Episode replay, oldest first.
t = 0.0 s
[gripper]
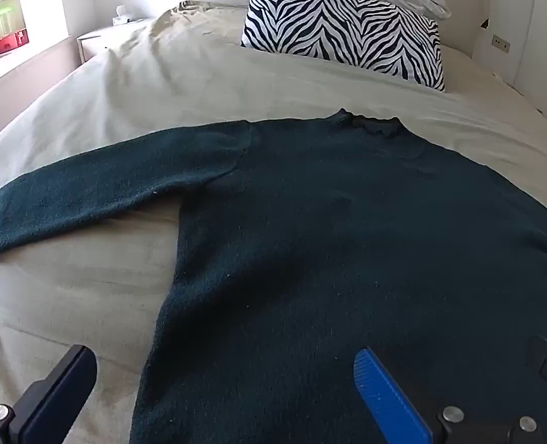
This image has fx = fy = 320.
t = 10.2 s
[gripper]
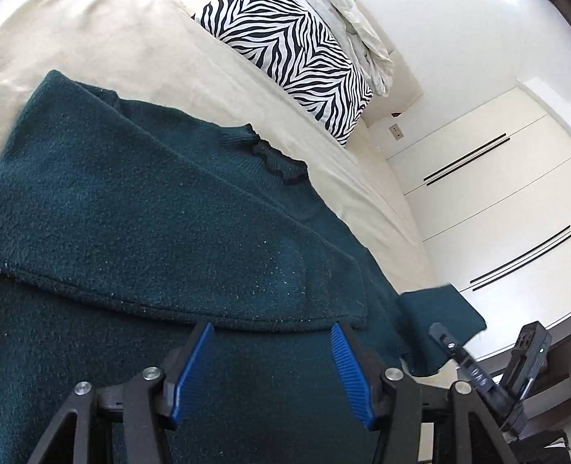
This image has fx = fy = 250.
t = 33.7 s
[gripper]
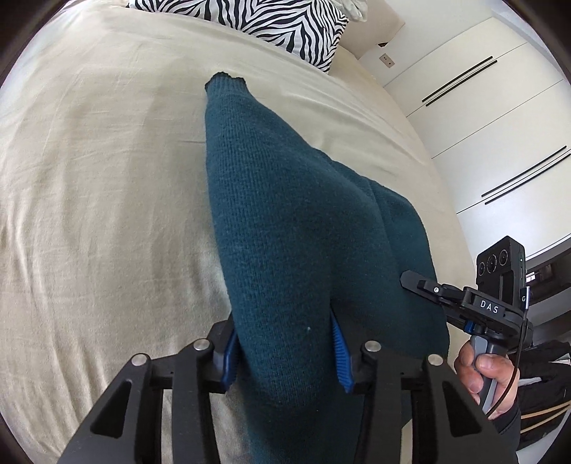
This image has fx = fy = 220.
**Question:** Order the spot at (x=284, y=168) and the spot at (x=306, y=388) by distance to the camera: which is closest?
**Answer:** Should be the spot at (x=306, y=388).

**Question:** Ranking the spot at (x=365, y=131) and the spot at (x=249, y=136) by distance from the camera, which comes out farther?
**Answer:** I think the spot at (x=365, y=131).

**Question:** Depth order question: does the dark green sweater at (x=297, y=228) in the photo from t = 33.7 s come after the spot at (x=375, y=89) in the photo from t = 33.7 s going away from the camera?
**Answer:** No.

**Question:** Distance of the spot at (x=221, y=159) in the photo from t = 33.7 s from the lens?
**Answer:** Approximately 9.8 cm.

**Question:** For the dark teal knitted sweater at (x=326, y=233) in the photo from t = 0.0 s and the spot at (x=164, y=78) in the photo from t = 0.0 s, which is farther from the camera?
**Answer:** I think the spot at (x=164, y=78) in the photo from t = 0.0 s.

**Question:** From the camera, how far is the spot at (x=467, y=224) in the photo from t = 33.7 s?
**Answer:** I'd estimate 111.8 cm.

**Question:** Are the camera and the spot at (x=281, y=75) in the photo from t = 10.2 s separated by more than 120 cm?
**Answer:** No.

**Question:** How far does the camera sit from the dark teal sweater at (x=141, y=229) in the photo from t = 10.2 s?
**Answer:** Estimated at 13.2 cm.

